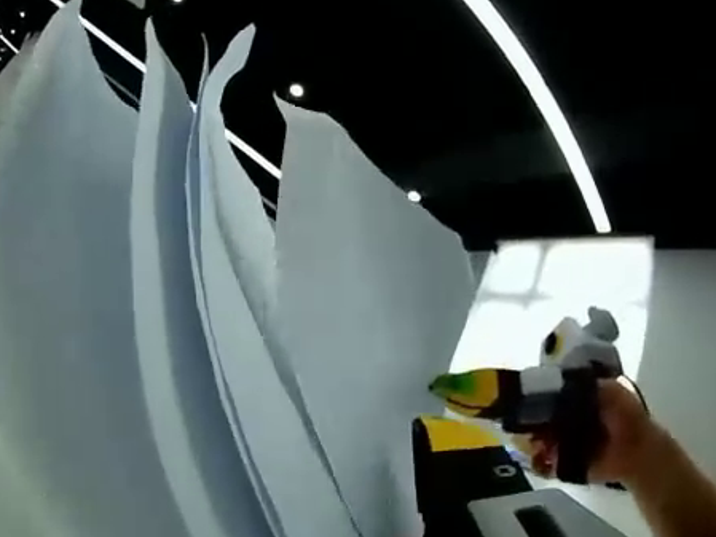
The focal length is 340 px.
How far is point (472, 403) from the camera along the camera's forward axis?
0.226 meters

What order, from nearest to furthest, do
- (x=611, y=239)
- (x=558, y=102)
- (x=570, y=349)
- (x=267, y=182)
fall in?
1. (x=570, y=349)
2. (x=558, y=102)
3. (x=611, y=239)
4. (x=267, y=182)

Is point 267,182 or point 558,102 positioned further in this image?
point 267,182

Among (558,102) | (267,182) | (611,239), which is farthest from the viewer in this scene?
(267,182)

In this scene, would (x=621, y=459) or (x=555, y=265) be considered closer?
(x=621, y=459)

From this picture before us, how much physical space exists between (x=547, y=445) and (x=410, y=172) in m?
3.375

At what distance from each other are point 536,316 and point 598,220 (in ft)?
3.360

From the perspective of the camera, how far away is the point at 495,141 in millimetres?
2491

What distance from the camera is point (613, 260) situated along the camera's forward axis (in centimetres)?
230.3

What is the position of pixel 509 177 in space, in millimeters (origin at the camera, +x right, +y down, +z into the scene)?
(1371, -822, 2757)

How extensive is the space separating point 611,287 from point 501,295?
112.4 centimetres

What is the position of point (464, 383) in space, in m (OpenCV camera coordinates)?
(0.078, 0.085, 0.230)

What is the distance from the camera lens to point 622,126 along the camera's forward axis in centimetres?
165.0

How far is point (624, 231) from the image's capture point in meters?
2.320

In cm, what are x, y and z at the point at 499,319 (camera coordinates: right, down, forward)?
(133.7, 48.8, 296.1)

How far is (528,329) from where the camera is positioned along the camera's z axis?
8.774 feet

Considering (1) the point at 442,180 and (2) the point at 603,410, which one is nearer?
(2) the point at 603,410

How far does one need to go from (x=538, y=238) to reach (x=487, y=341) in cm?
119.5

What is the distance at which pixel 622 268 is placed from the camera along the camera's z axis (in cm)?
219.5

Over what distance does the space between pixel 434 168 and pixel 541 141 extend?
114.6 cm

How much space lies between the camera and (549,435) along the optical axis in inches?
9.07

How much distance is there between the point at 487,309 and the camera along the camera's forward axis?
313.9 centimetres

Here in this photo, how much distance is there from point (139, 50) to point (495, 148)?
13.802 feet
